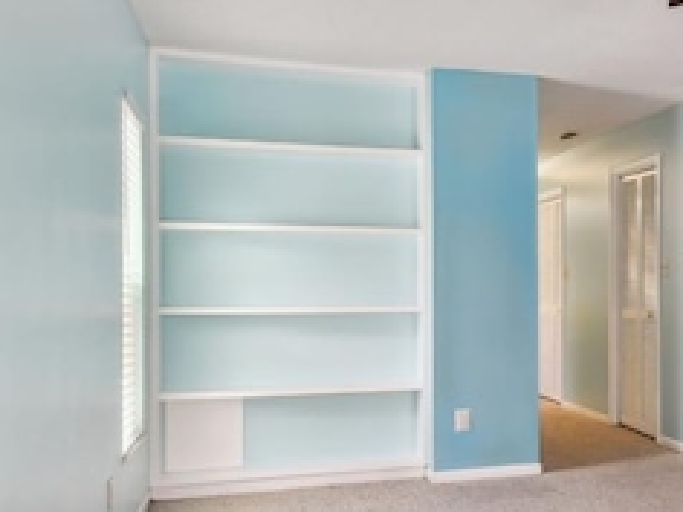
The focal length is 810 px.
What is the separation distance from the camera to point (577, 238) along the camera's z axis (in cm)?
726

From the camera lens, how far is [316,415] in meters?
4.94

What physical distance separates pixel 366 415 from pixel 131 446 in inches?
57.6

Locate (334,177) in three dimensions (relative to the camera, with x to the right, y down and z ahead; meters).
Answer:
(0.00, -0.46, 5.02)

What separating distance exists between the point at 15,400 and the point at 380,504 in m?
2.65

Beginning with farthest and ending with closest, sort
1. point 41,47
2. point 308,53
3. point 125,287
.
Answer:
point 308,53, point 125,287, point 41,47

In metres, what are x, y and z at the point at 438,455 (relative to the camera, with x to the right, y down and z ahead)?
(0.60, 1.20, 4.77)

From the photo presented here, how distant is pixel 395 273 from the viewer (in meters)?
5.04

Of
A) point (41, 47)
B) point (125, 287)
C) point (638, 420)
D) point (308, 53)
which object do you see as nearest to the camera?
point (41, 47)

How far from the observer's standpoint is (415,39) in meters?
4.28

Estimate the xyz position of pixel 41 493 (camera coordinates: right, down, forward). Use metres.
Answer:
(-0.74, 0.62, 2.31)

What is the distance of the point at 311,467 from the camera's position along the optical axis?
4.90 meters

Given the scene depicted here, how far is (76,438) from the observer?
9.13 feet

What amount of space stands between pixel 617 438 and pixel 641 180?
6.64ft

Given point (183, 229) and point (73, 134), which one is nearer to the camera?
point (73, 134)

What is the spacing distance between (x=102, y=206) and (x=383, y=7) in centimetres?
153

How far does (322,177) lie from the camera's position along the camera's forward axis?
5.01 meters

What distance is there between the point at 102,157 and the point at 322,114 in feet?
6.41

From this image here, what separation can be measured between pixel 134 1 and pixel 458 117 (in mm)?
1833

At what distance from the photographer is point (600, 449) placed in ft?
17.8

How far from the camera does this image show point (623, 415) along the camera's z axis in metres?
6.27

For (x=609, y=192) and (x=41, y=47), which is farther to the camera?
(x=609, y=192)

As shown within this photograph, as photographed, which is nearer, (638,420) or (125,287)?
(125,287)
